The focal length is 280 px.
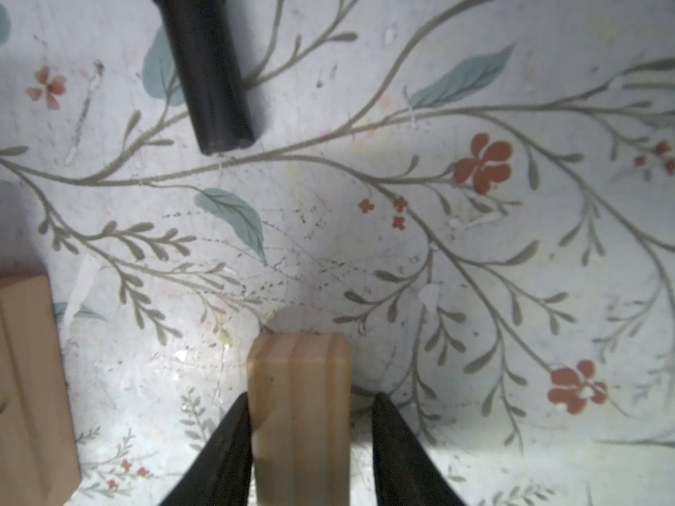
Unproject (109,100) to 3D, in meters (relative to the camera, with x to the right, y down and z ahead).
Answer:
(-0.065, -0.041, 0.074)

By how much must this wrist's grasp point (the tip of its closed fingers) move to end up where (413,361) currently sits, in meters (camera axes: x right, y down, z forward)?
(0.034, -0.015, 0.000)

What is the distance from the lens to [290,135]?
79 mm

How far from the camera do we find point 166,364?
0.297 feet

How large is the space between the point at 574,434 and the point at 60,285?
0.175 m

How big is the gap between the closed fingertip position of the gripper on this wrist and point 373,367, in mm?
25

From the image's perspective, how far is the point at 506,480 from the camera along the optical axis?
0.349 feet

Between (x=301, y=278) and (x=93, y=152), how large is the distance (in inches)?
2.77

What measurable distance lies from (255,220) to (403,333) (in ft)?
0.188

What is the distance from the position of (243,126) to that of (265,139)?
1.1cm

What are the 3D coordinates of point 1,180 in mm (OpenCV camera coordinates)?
(-101, -21, 76)

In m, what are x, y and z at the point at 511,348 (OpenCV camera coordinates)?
(0.055, 0.028, 0.096)

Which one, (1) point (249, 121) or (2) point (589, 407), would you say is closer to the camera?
(1) point (249, 121)

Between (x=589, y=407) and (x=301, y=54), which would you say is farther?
(x=589, y=407)

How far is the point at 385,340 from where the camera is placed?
9.3cm

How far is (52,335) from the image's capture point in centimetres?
8.4

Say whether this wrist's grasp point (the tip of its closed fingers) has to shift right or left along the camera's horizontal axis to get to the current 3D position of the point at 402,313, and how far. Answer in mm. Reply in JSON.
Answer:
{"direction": "right", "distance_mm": 29}

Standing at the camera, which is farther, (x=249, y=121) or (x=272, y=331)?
(x=272, y=331)

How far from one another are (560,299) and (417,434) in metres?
0.061

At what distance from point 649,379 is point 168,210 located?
16.0 centimetres

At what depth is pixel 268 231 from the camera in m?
0.084

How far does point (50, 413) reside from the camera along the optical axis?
84 millimetres

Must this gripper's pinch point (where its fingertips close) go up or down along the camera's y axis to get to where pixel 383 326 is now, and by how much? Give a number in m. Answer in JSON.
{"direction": "up", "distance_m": 0.027}

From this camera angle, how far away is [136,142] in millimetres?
77

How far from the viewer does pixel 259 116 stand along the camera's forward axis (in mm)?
78
